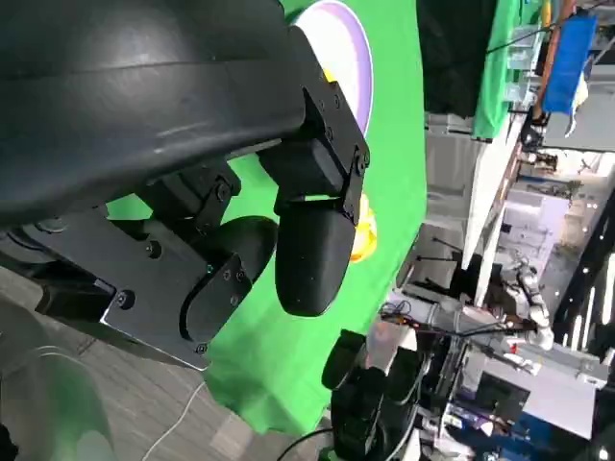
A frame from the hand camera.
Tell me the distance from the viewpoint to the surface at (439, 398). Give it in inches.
roughly 110.1 inches
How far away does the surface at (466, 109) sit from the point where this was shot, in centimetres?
roughly 104.9 centimetres
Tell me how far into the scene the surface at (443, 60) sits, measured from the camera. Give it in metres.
roughly 0.985 metres
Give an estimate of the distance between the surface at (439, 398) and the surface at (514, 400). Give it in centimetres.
roughly 50.2 centimetres
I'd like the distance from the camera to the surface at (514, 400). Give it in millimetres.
roughly 2603 millimetres
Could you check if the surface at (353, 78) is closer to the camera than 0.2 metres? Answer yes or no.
no
